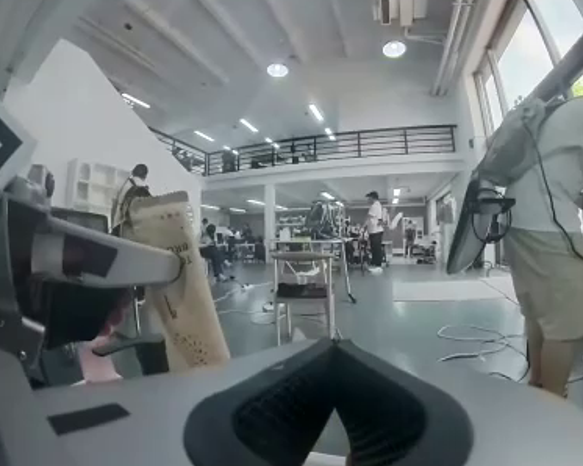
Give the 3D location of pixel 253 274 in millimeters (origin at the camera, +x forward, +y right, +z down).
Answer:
(4768, -760, 826)

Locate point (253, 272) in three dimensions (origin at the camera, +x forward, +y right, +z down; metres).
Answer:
(4.989, -0.794, 0.831)

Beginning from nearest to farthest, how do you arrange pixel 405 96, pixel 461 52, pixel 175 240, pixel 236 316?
pixel 175 240 < pixel 236 316 < pixel 461 52 < pixel 405 96

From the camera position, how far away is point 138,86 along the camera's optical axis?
5989 mm

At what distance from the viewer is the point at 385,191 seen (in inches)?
227.05

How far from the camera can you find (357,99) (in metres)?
5.413

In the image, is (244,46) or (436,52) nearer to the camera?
(436,52)

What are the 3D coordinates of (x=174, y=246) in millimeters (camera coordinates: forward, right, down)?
(192, -97, 11)

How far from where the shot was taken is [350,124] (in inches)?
217.89

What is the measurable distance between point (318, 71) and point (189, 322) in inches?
277.54

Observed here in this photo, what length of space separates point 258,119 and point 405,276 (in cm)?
591.4

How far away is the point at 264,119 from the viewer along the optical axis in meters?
6.674

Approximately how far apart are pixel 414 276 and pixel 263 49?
21.179 ft

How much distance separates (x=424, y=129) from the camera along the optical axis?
4737 millimetres

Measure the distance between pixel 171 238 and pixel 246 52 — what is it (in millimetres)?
6843

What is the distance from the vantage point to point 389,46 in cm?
371.7

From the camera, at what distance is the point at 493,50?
2.528m

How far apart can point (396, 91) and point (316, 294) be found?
581.3 cm

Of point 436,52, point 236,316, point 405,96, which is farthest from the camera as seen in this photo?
point 405,96

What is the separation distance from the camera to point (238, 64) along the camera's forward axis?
5757 millimetres

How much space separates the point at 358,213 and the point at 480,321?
4830 mm

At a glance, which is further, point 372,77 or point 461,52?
point 372,77
